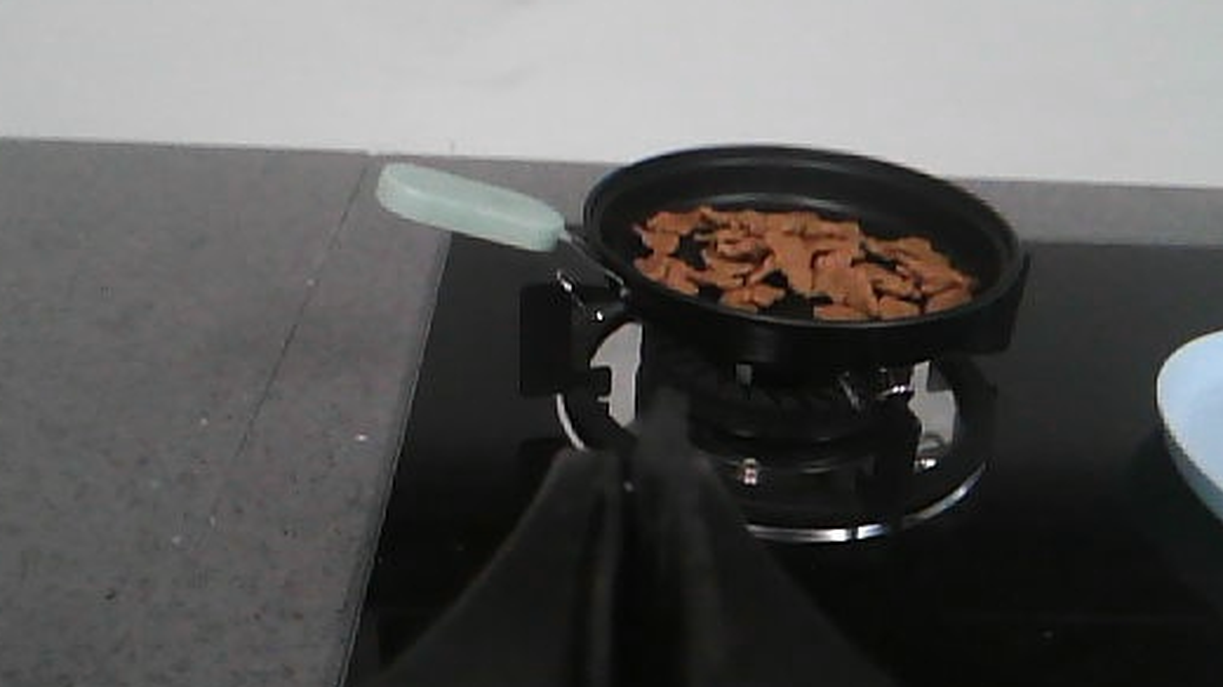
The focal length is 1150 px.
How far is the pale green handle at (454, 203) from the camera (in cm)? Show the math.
Physical size ~ 6.6 cm
Opposite edges: (376, 183), (567, 233)
Apparent size = sqrt((567 - 376)**2 + (233 - 183)**2) = 197 px
Distance from the camera = focal length * physical size / apparent size = 1150 * 6.6 / 197 = 38.5 cm
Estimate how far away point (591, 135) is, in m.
0.710
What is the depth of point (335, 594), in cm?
37.7
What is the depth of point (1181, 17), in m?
0.689
